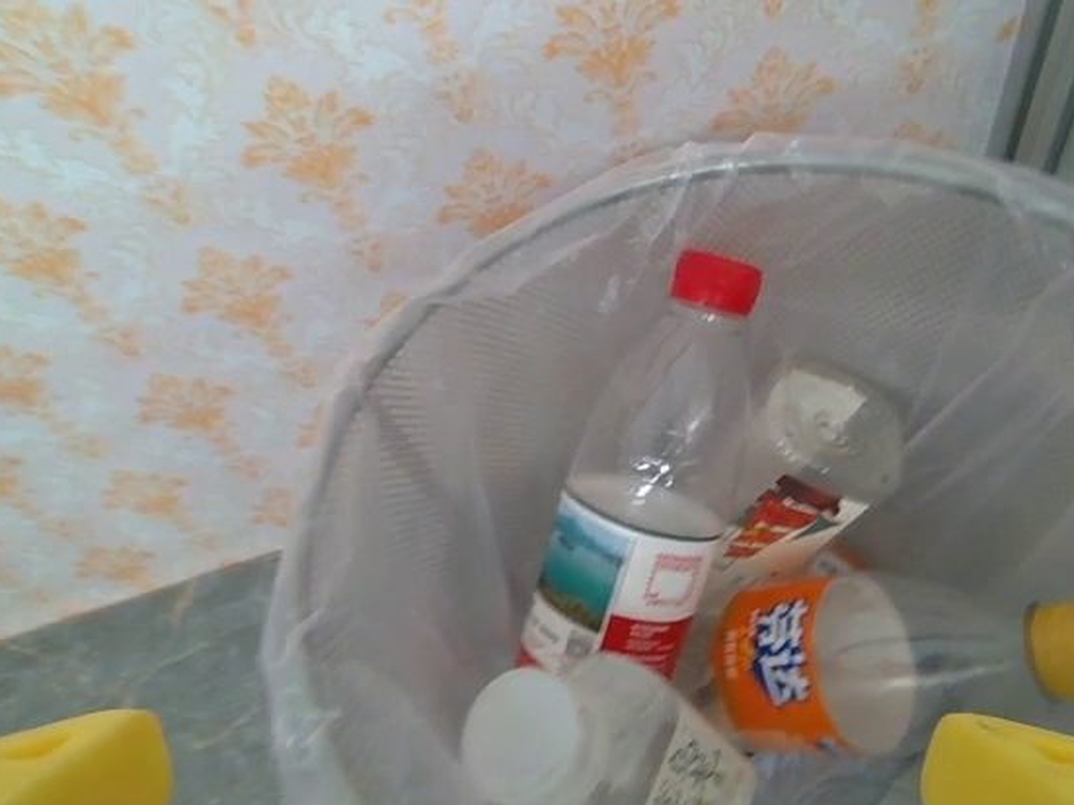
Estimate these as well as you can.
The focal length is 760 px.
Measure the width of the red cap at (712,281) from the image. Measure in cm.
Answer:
It's about 1.8cm across.
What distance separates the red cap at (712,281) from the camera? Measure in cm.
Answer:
Approximately 28.2cm.
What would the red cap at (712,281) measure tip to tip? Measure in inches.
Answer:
My estimate is 1.2in.
